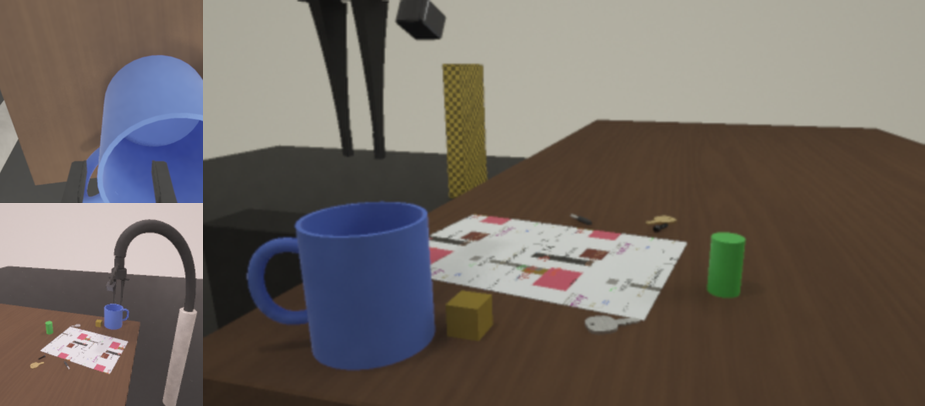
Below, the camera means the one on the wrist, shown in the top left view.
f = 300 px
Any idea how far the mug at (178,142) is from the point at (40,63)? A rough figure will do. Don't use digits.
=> one hundred thirty-eight millimetres
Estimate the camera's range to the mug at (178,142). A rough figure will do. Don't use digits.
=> two hundred sixty-four millimetres
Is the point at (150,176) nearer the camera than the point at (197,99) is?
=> no
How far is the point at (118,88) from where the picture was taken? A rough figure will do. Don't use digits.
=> two hundred twelve millimetres
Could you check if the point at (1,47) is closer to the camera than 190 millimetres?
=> no
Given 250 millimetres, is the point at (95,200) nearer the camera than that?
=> yes
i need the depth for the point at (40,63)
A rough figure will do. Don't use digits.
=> two hundred forty-four millimetres
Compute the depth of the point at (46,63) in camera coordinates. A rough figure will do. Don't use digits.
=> two hundred forty-four millimetres
